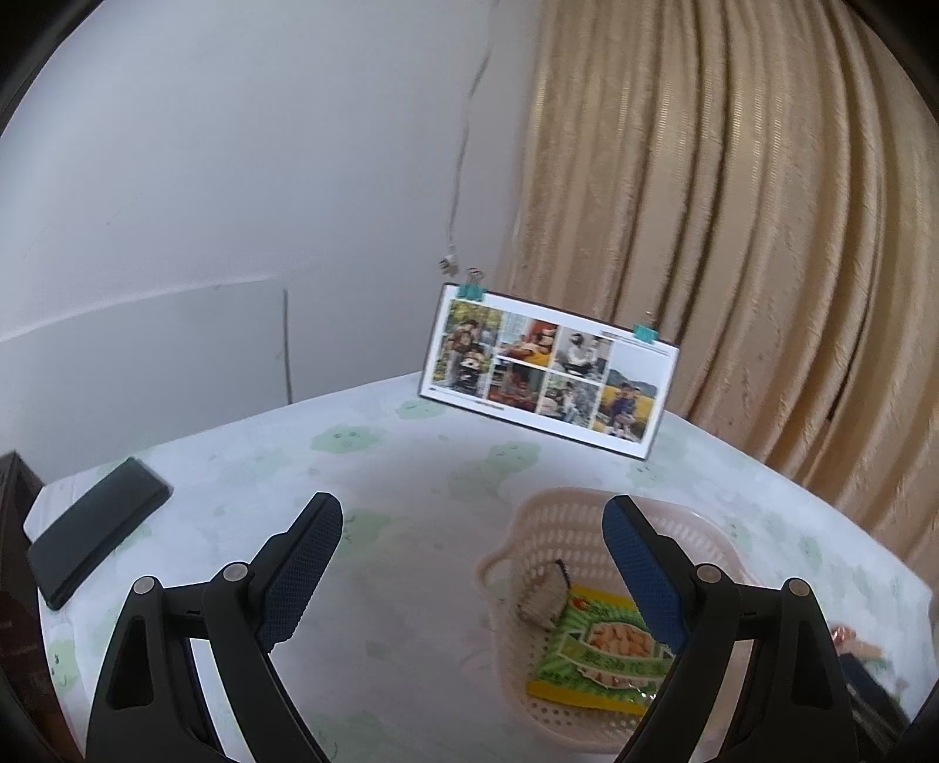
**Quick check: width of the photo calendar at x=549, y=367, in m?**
That'd be about 0.142 m.

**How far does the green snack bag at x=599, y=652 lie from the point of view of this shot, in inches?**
Its depth is about 6.6 in.

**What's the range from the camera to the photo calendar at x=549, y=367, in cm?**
Somewhere near 41.0 cm.

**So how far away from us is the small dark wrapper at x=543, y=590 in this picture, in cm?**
Its depth is about 20.5 cm.

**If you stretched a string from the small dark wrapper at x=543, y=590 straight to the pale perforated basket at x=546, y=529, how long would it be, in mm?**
The distance is about 42 mm.

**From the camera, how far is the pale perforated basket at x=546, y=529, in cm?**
That's 22.3 cm.

